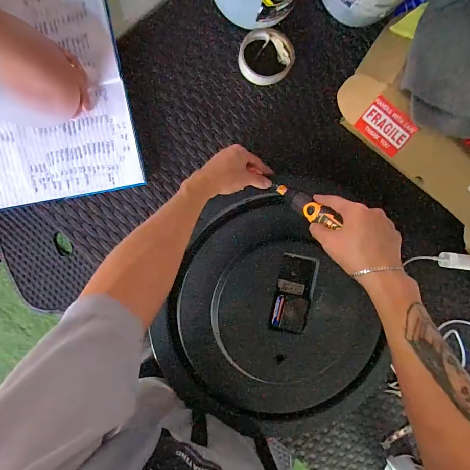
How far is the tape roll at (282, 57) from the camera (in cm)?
50.9
